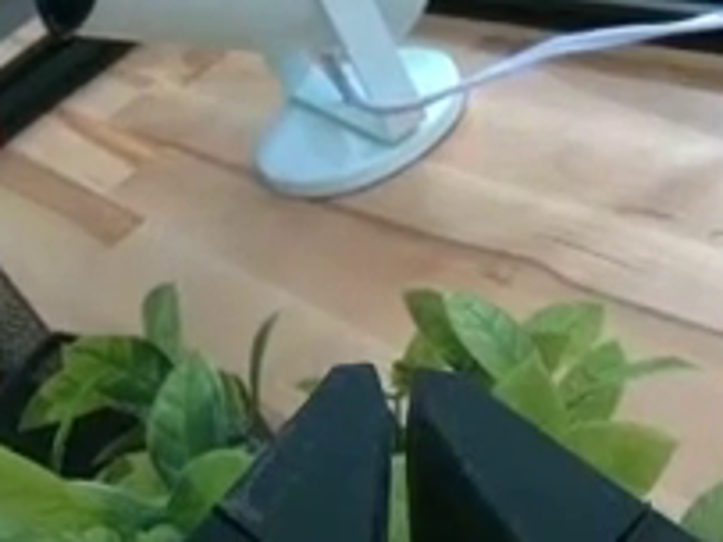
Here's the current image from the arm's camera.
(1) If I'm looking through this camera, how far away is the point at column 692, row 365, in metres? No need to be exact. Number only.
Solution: 0.36
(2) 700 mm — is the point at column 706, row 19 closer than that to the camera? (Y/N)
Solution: Y.
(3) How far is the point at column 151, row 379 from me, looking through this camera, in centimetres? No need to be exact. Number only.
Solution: 22
